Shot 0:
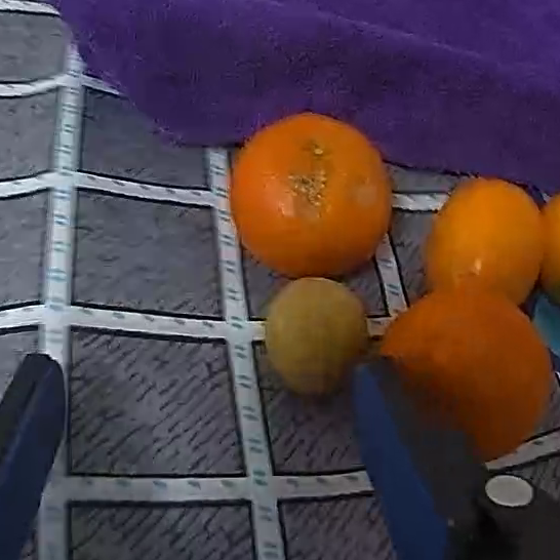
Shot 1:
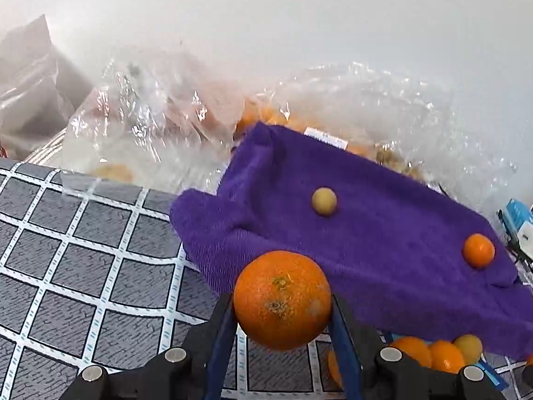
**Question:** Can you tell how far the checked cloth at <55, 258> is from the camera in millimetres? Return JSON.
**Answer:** {"answer_mm": 139}

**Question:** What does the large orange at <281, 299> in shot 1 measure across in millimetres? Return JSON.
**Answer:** {"answer_mm": 38}

